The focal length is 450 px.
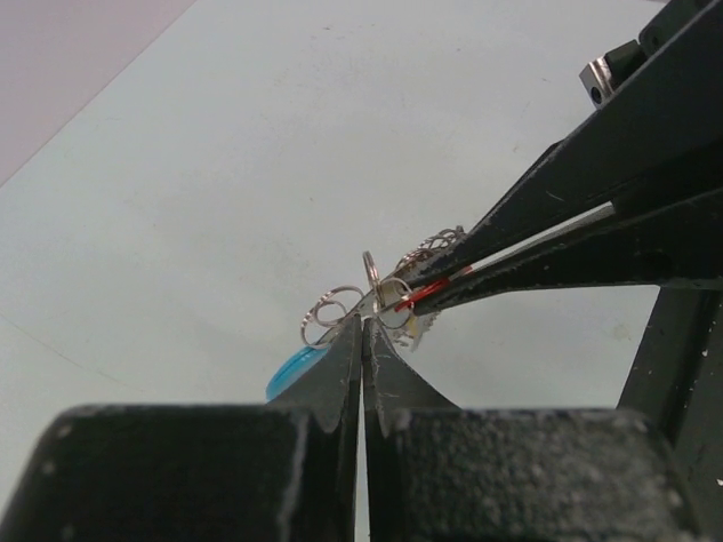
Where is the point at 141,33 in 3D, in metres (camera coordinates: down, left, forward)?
(-0.334, 0.311, 0.629)

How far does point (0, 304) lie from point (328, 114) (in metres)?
0.406

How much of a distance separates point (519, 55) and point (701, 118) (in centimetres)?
49.0

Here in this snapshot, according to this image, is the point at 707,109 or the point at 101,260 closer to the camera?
the point at 707,109

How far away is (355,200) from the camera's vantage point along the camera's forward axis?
0.454 meters

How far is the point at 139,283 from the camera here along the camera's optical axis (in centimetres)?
45.2

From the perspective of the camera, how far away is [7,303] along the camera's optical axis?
46.7cm

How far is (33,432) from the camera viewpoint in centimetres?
39.4

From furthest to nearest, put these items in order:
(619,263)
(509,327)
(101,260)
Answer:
(101,260), (509,327), (619,263)

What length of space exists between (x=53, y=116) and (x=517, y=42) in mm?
588

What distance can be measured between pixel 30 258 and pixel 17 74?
22.5cm

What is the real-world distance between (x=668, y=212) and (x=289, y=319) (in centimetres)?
34.1

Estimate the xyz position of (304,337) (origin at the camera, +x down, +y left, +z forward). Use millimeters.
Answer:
(57, 49, 382)

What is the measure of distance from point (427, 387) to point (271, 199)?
411 millimetres

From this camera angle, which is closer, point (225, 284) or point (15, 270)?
point (225, 284)

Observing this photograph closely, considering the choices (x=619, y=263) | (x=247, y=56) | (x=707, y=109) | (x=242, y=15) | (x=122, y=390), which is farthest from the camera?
(x=242, y=15)

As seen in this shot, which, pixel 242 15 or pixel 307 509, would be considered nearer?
pixel 307 509

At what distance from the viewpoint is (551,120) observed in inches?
18.09

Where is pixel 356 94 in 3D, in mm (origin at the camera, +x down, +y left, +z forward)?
(-207, 5, 524)

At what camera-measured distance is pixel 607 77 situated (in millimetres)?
146

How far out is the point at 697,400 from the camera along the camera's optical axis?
12.43 inches

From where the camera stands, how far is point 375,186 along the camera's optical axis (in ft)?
1.500

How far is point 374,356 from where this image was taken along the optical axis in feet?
0.355
